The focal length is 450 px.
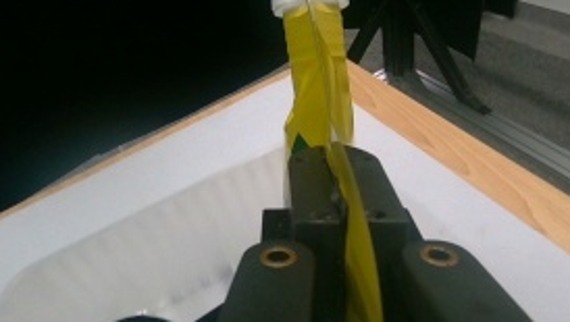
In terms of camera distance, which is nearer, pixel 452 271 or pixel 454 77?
pixel 452 271

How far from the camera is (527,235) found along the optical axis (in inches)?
13.47

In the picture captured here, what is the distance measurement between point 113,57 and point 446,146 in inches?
32.23

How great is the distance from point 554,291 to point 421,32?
1261mm

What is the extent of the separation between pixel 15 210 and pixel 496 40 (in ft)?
5.434

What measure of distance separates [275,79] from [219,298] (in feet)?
0.993

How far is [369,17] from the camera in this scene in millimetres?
1505

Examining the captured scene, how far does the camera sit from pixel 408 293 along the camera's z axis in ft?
0.223

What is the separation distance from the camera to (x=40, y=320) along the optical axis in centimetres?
30.5

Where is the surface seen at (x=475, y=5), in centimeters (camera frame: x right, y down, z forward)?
(53.9, -44.2, 126.3)

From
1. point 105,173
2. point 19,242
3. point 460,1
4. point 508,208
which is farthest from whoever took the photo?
point 460,1

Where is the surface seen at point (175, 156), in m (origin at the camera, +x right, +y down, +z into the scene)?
(-0.120, -0.005, 0.502)

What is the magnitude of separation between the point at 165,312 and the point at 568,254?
31.7 centimetres

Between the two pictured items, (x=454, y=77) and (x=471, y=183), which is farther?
(x=454, y=77)

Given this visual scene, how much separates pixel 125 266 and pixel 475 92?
139.2 cm

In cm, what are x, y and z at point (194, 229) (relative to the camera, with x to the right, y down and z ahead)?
(-6.7, 5.1, 33.9)

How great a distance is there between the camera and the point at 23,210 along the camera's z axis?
0.484 m

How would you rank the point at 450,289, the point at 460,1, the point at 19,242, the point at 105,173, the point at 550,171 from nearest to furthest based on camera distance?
the point at 450,289 → the point at 19,242 → the point at 105,173 → the point at 550,171 → the point at 460,1

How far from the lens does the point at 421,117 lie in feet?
1.615

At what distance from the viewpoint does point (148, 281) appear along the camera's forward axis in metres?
0.345

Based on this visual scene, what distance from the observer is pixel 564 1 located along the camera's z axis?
1.530 meters

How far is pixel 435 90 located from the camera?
5.004ft

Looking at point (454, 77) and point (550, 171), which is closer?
point (550, 171)
